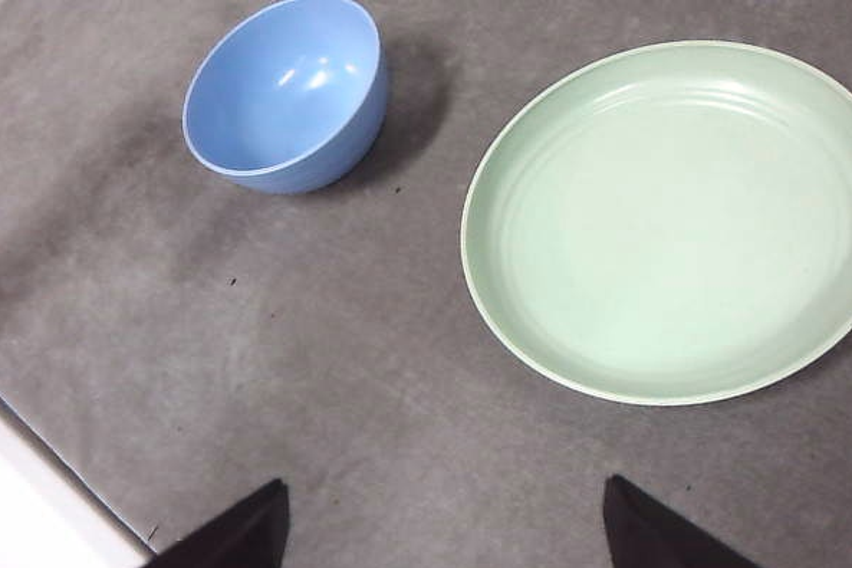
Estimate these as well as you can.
- left or right for the green plate @ (677, 222)
- right
- In the image seen by the wrist camera, must the arm shift upward or downward to aim at the blue bowl @ (286, 99)?
- up
- What's the camera depth reading for the blue bowl @ (286, 99)?
- about 45.6 centimeters
- how far forward along the approach axis is the green plate @ (677, 222) relative to the finger tips
- about 23.1 centimeters
- Figure out whether the blue bowl @ (286, 99) lies left or right of the hand.
- left
